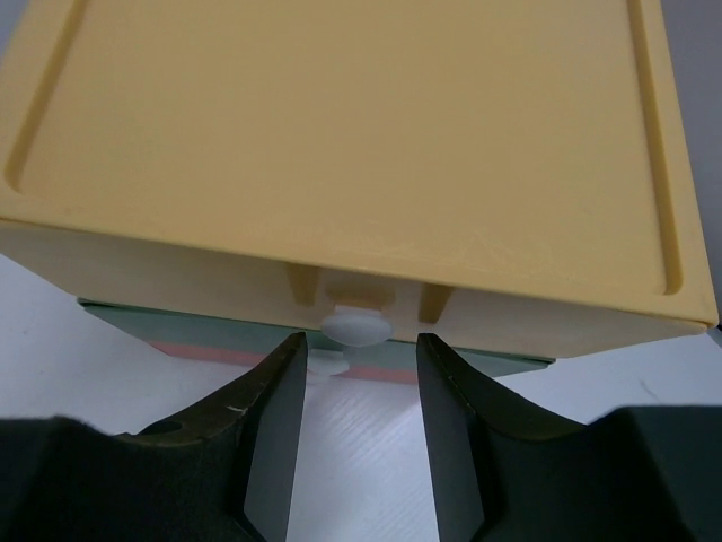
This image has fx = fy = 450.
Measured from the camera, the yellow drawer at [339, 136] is 0.121 m away.
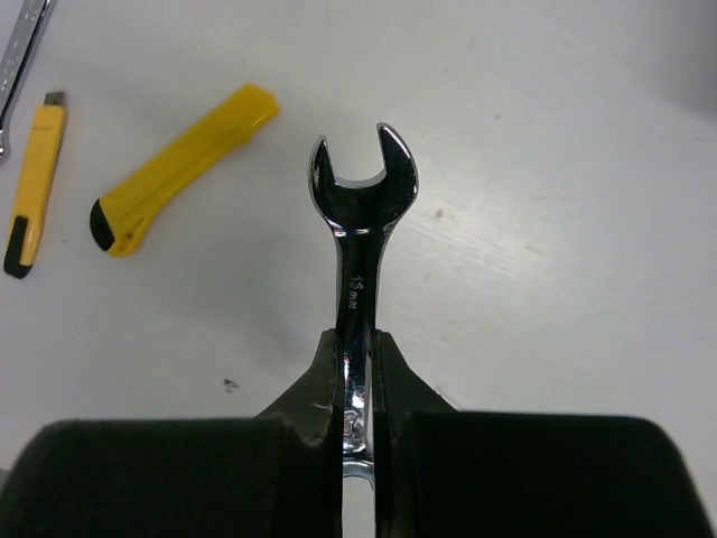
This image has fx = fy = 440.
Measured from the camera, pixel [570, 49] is 0.242 m away.
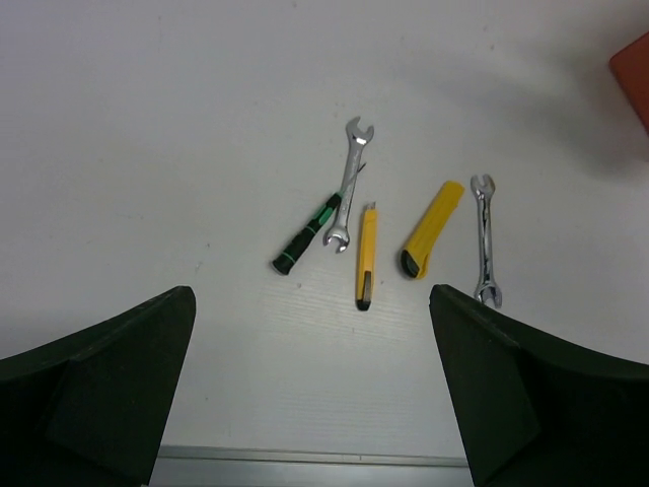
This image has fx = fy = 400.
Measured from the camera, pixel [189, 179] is 0.357 m away.
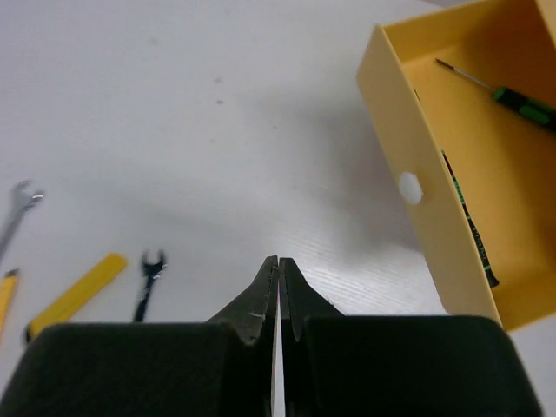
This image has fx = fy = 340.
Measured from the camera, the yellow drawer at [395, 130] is 0.230 m away.
